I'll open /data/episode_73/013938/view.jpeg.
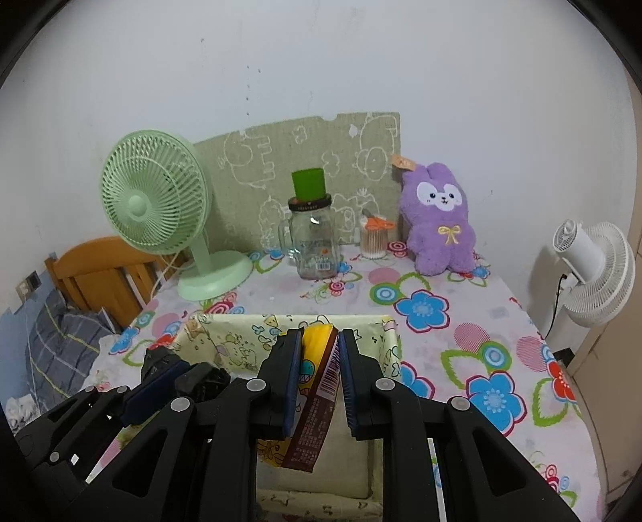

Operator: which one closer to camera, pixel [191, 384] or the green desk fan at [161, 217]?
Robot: The nearer one is pixel [191, 384].
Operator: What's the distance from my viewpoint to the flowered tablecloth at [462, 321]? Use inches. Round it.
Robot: Around 12 inches.
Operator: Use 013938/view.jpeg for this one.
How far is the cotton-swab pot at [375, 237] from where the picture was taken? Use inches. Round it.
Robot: 18 inches from the camera.
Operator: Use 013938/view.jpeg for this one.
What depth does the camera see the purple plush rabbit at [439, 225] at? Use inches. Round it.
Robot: Somewhere near 15 inches.
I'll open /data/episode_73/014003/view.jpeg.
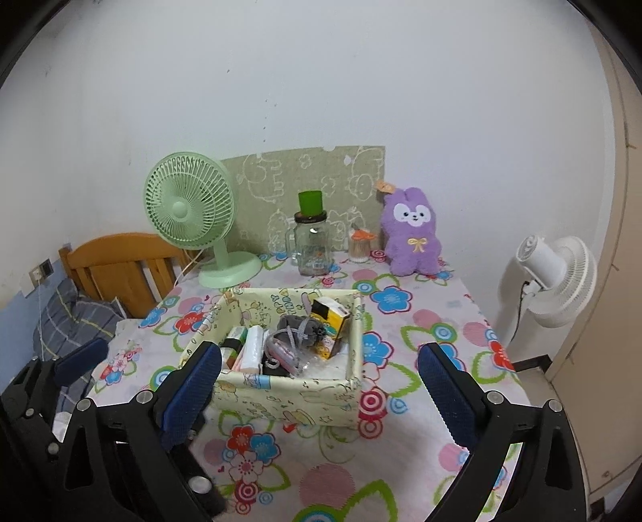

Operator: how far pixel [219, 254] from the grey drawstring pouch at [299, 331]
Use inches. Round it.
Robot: About 15 inches apart.
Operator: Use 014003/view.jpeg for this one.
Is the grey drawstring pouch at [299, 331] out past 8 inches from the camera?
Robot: Yes.
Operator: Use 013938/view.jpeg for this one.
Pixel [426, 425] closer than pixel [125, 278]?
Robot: Yes.
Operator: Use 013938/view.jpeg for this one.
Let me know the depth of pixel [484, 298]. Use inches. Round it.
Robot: Its depth is about 13 inches.
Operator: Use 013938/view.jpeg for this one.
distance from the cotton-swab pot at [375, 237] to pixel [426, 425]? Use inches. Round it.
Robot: Roughly 16 inches in a straight line.
